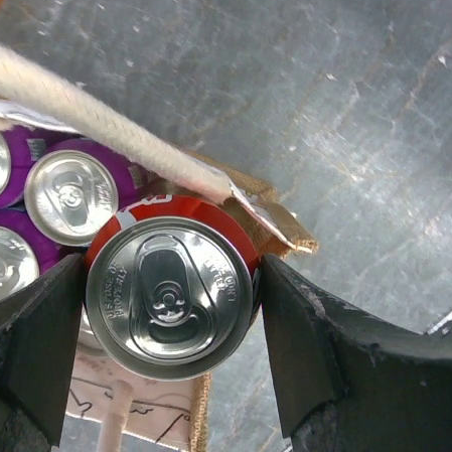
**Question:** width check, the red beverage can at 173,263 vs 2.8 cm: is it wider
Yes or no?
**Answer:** Yes

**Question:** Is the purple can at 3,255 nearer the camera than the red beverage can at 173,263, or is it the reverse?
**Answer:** The red beverage can

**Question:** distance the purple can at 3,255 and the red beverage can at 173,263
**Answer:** 14.7 cm

